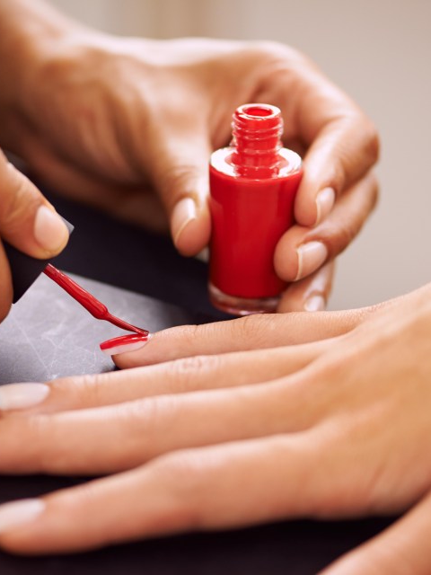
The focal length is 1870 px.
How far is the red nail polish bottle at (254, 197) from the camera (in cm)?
51.5
